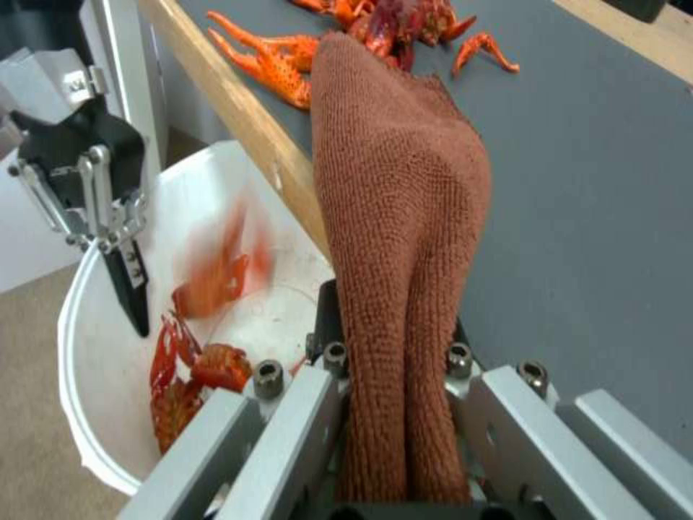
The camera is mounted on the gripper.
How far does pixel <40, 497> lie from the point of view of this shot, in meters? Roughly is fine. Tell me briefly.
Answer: Looking through the camera, pixel <40, 497> is about 0.69 meters away.
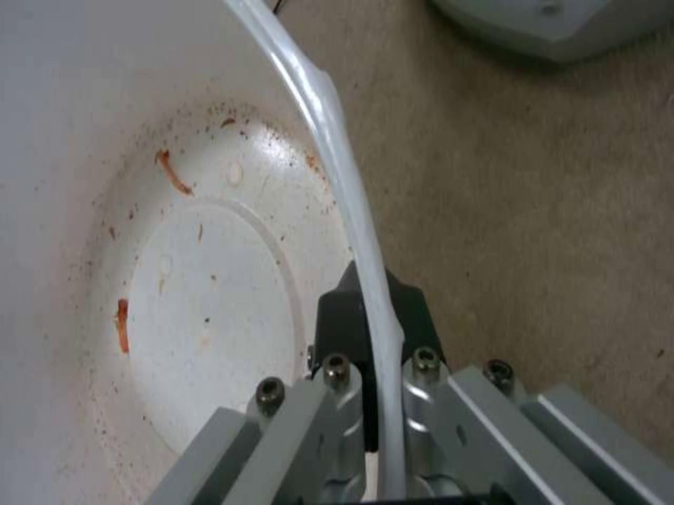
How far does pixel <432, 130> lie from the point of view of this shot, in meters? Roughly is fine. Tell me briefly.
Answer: Looking through the camera, pixel <432, 130> is about 0.69 meters away.
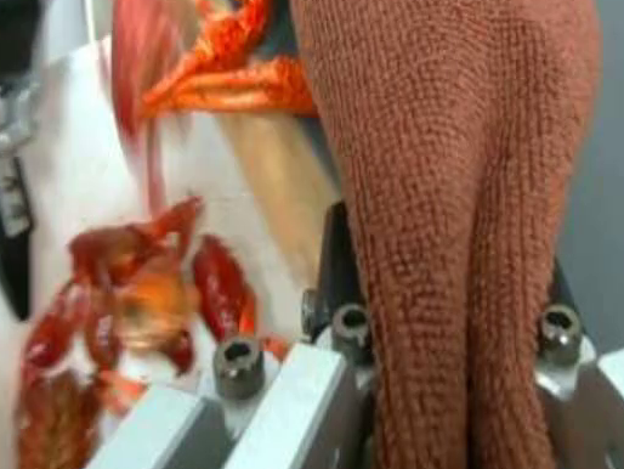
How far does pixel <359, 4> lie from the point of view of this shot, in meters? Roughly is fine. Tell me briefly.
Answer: Looking through the camera, pixel <359, 4> is about 0.12 meters away.
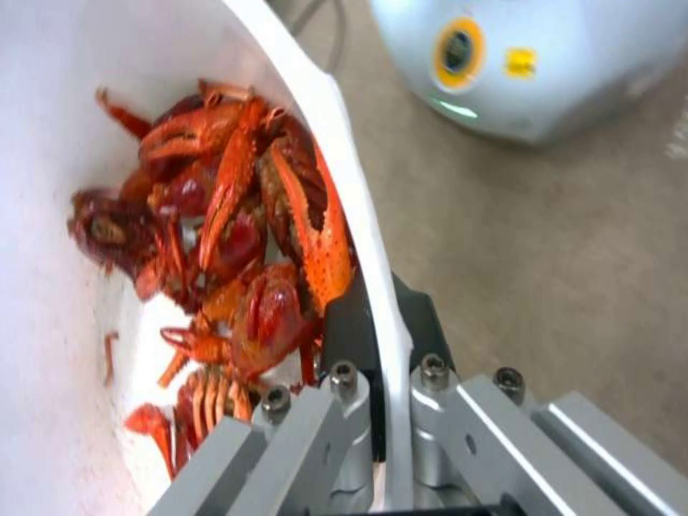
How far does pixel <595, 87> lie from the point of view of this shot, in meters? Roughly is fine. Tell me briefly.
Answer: Looking through the camera, pixel <595, 87> is about 0.51 meters away.
